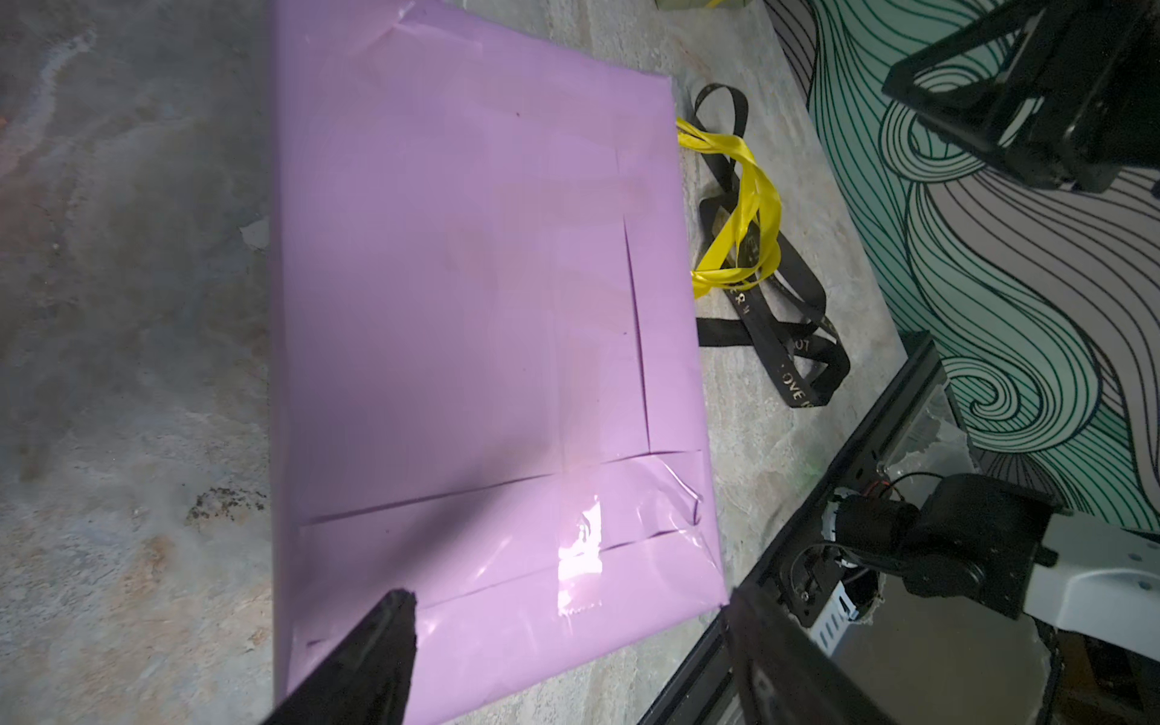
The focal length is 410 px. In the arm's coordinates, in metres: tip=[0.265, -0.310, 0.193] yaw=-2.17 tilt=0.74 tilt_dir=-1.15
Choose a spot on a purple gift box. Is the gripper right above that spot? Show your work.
Purple gift box: pixel (489, 459)
Spot straight below the gripper: (509, 547)
Error right in the image ≈ -0.008 m
Error up in the image ≈ 0.027 m
Image right, in the arm's axes = (cos(yaw), sin(yaw)) = (cos(-2.17), sin(-2.17)) = (-0.564, -0.826)
Image up, in the arm's axes = (-sin(yaw), cos(yaw)) = (0.826, -0.564)
Move = error right × image right + error up × image up = -0.008 × (-0.564, -0.826) + 0.027 × (0.826, -0.564) = (0.027, -0.009) m
Goal = tip + move = (0.265, -0.310) + (0.027, -0.009) = (0.292, -0.319) m
Length of the move = √(0.027² + (-0.009)²) = 0.028 m
Lined up (within 0.02 m)? 0.028 ≥ 0.02, so no
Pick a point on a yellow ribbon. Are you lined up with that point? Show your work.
Yellow ribbon: pixel (759, 200)
Spot straight below the gripper: (509, 547)
Error right in the image ≈ 0.263 m
Error up in the image ≈ 0.234 m
Image right, in the arm's axes = (cos(yaw), sin(yaw)) = (cos(-2.17), sin(-2.17)) = (-0.564, -0.826)
Image up, in the arm's axes = (-sin(yaw), cos(yaw)) = (0.826, -0.564)
Move = error right × image right + error up × image up = 0.263 × (-0.564, -0.826) + 0.234 × (0.826, -0.564) = (0.045, -0.349) m
Goal = tip + move = (0.265, -0.310) + (0.045, -0.349) = (0.310, -0.659) m
Length of the move = √(0.045² + (-0.349)²) = 0.352 m
Lined up (within 0.02 m)? 0.352 ≥ 0.02, so no
